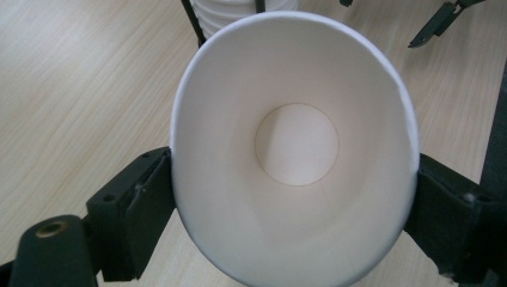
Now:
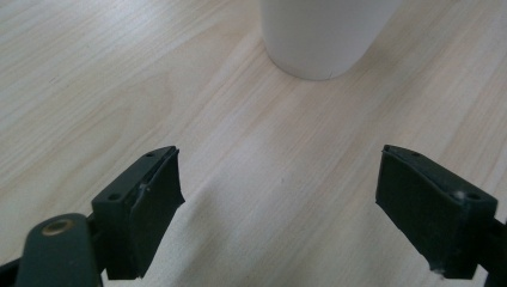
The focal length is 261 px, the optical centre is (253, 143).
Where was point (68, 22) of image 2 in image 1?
[22, 223]
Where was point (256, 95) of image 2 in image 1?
[177, 251]
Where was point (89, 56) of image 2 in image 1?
hidden
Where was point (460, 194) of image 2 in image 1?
on the gripper
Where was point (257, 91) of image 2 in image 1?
[177, 248]
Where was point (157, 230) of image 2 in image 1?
on the gripper
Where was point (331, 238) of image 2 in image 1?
out of view
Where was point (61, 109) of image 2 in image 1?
out of view
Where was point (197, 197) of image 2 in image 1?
out of view
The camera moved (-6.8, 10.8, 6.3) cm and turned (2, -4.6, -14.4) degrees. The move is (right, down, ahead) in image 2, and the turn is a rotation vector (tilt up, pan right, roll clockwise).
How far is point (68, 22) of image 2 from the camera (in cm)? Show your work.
In image 1: (22, 223)
Lens distortion: small
With the camera's turn undone = (22, 223) rotated by (-2, 4.6, 14.4) degrees = (43, 173)
Shift in y = 173 − 22 = 151 px
Pixels from centre = 173 − 143 = 30 px
Depth = (focal length × move down − pixels from centre × move ahead) / shift = (261 × 10.8 − 30 × 6.3) / 151 = (2818.8 − 189) / 151 = 2629.8 / 151 = 17.4 cm
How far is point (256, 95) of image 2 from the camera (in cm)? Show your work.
In image 1: (177, 251)
Lens distortion: small
With the camera's turn undone = (177, 251) rotated by (-2, 4.6, 14.4) degrees = (173, 239)
Shift in y = 239 − 95 = 144 px
Pixels from centre = 239 − 143 = 96 px
Depth = (focal length × move down − pixels from centre × move ahead) / shift = (261 × 10.8 − 96 × 6.3) / 144 = (2818.8 − 604.8) / 144 = 2214 / 144 = 15.4 cm
